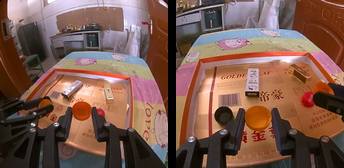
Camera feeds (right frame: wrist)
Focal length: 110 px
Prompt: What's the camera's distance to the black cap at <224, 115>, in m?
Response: 0.155 metres.

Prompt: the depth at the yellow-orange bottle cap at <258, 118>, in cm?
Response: 11.7 centimetres.

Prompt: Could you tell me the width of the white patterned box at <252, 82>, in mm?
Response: 25 millimetres.

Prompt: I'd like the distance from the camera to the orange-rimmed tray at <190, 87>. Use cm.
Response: 17.2 centimetres.

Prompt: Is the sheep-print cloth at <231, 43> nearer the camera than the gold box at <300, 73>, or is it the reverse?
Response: The gold box.

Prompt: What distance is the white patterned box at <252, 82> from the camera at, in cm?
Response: 20.3 centimetres.

